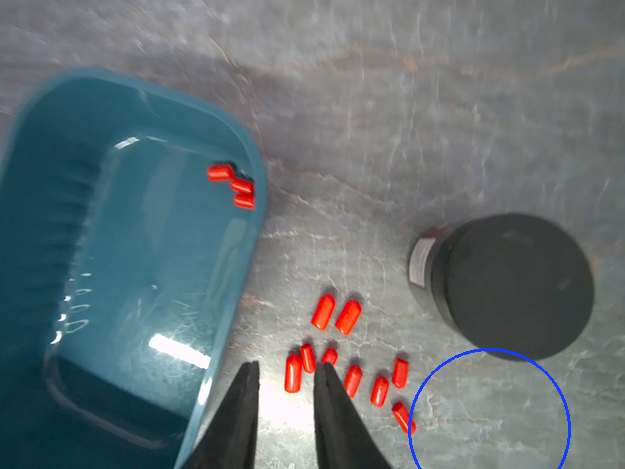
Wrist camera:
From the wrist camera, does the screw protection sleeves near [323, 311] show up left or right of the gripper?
Right.
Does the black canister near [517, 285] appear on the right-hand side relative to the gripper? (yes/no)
Yes.
